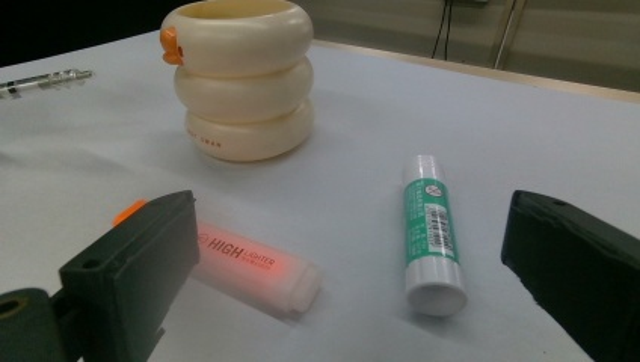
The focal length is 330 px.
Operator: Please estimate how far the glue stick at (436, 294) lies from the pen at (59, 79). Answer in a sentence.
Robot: From the glue stick at (436, 294) to the pen at (59, 79) it is 27 cm.
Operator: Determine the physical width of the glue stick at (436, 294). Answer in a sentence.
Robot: Side to side, the width of the glue stick at (436, 294) is about 2 cm.
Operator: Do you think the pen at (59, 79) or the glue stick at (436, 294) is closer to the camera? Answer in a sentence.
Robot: When the pen at (59, 79) and the glue stick at (436, 294) are compared by distance to the camera, the closer is the glue stick.
